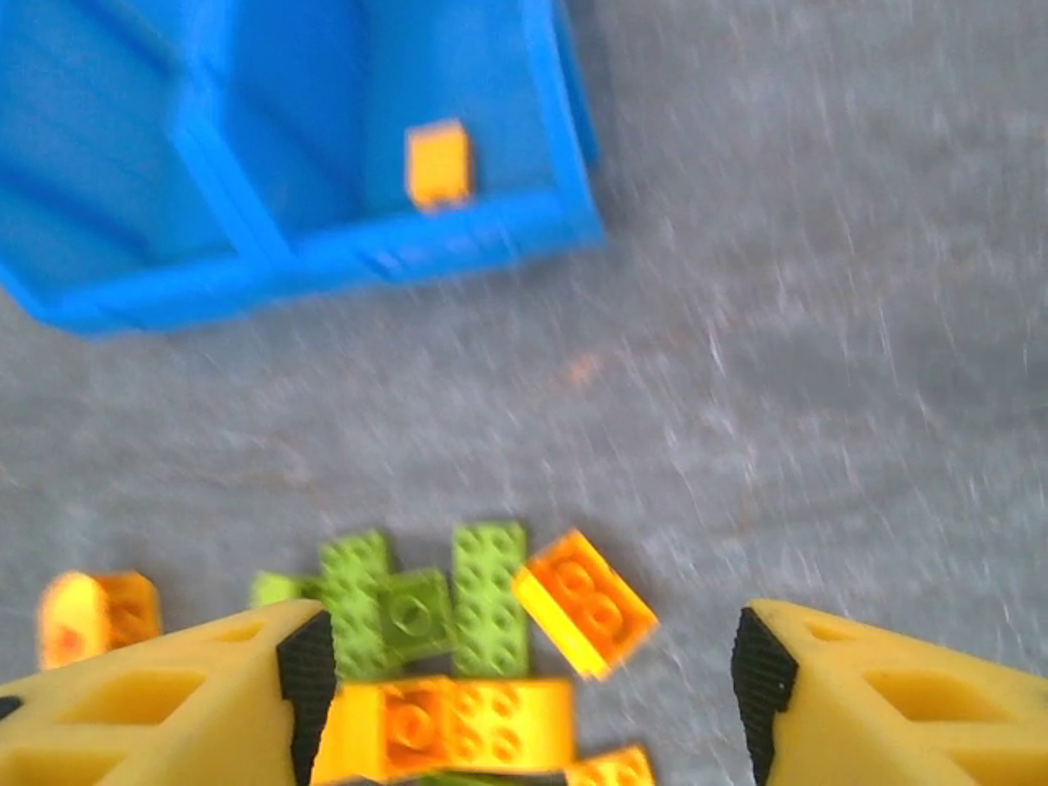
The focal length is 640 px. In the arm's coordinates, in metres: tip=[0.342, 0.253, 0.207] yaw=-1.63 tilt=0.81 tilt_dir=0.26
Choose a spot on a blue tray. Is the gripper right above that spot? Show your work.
Blue tray: pixel (202, 151)
Spot straight below the gripper: (674, 602)
Error right in the image ≈ -0.169 m
Error up in the image ≈ 0.179 m
Image right, in the arm's axes = (cos(yaw), sin(yaw)) = (cos(-1.63), sin(-1.63)) = (-0.059, -0.998)
Image up, in the arm's axes = (-sin(yaw), cos(yaw)) = (0.998, -0.059)
Move = error right · image right + error up · image up = -0.169 · (-0.059, -0.998) + 0.179 · (0.998, -0.059) = (0.189, 0.158) m
New position = tip + move = (0.342, 0.253) + (0.189, 0.158) = (0.531, 0.411) m
Distance to move = √(0.189² + 0.158²) = 0.246 m
Lined up (within 0.02 m)? 0.246 ≥ 0.02, so no
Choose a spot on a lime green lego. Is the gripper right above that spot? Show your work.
Lime green lego: pixel (488, 555)
Spot straight below the gripper: (674, 602)
Error right in the image ≈ -0.078 m
Error up in the image ≈ 0.019 m
Image right, in the arm's axes = (cos(yaw), sin(yaw)) = (cos(-1.63), sin(-1.63)) = (-0.059, -0.998)
Image up, in the arm's axes = (-sin(yaw), cos(yaw)) = (0.998, -0.059)
Move = error right · image right + error up · image up = -0.078 · (-0.059, -0.998) + 0.019 · (0.998, -0.059) = (0.024, 0.077) m
New position = tip + move = (0.342, 0.253) + (0.024, 0.077) = (0.366, 0.330) m
Distance to move = √(0.024² + 0.077²) = 0.081 m
Lined up (within 0.02 m)? 0.081 ≥ 0.02, so no
